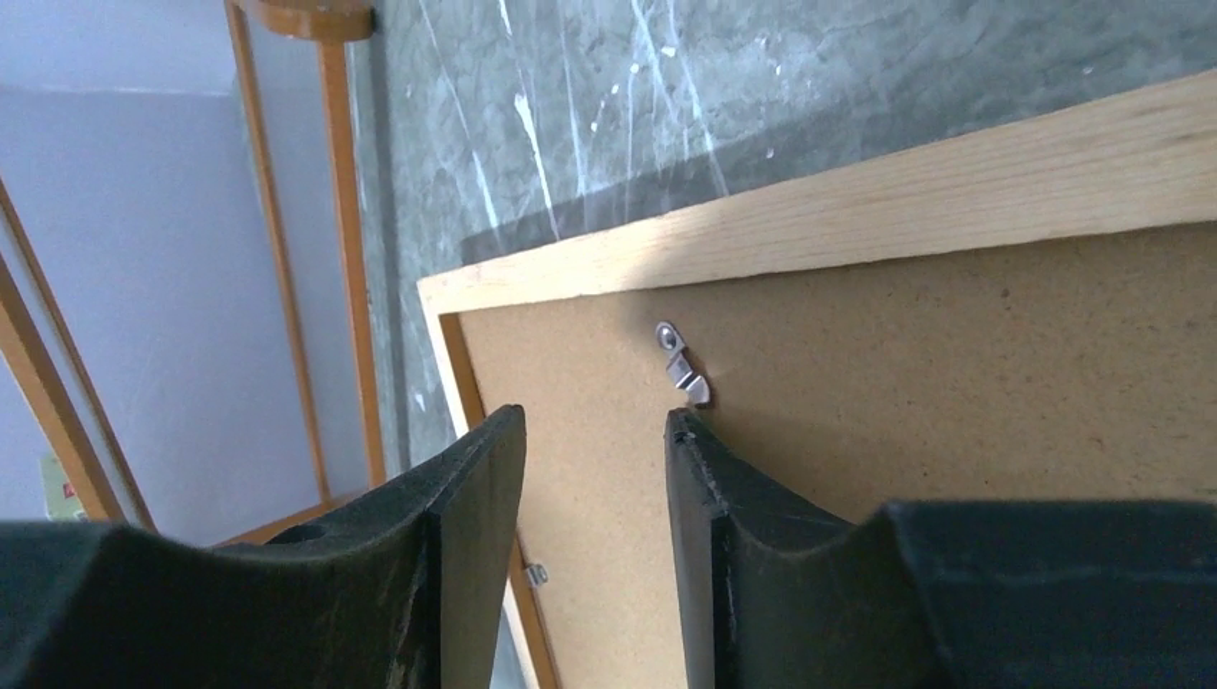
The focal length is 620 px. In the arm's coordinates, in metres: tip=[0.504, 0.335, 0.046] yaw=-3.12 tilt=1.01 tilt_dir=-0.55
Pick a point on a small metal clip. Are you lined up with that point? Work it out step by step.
Small metal clip: at (691, 381)
Going straight down, the gripper lands at: (656, 398)
Offset right in the image ~ 0.011 m
Offset up in the image ~ 0.009 m
Image right, in the arm's axes = (cos(yaw), sin(yaw)) = (cos(-3.12), sin(-3.12)) = (-1.000, -0.022)
Image up, in the arm's axes = (-sin(yaw), cos(yaw)) = (0.022, -1.000)
Move = offset right * image right + offset up * image up = 0.011 * (-1.000, -0.022) + 0.009 * (0.022, -1.000) = (-0.011, -0.009) m
New position = tip + move = (0.504, 0.335) + (-0.011, -0.009) = (0.493, 0.326) m
Length of the move = sqrt((-0.011)**2 + (-0.009)**2) = 0.014 m
Lined up (within 0.02 m)? 0.014 < 0.02, so yes
